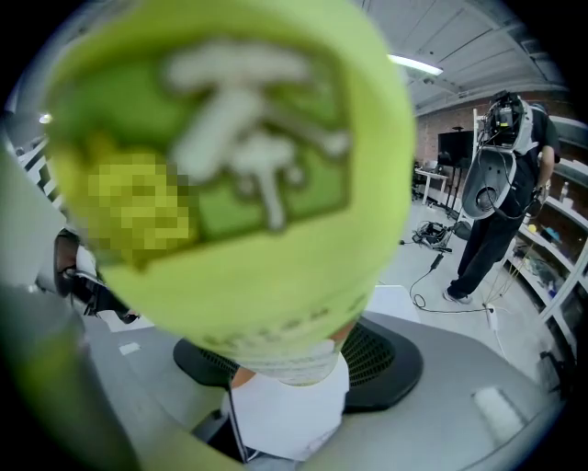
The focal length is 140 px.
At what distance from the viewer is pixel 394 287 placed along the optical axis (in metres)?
0.428

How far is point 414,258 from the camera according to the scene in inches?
43.68

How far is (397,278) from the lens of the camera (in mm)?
958
